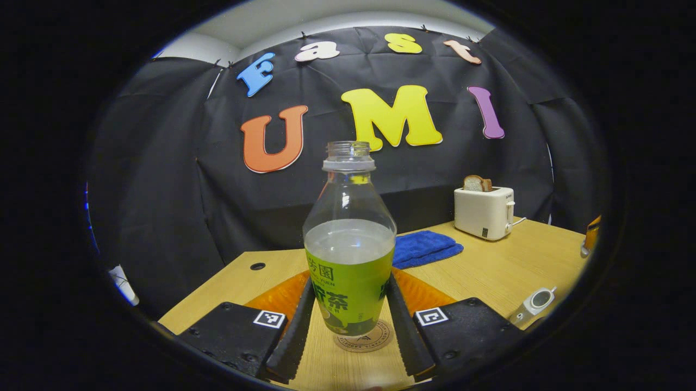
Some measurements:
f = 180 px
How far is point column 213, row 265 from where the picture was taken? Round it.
54 cm

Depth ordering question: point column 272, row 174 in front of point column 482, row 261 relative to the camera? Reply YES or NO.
NO

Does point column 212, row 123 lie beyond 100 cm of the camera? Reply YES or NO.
NO

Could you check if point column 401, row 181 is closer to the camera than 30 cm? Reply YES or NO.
NO

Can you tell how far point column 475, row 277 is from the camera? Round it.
24 cm

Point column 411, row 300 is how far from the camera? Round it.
8 cm

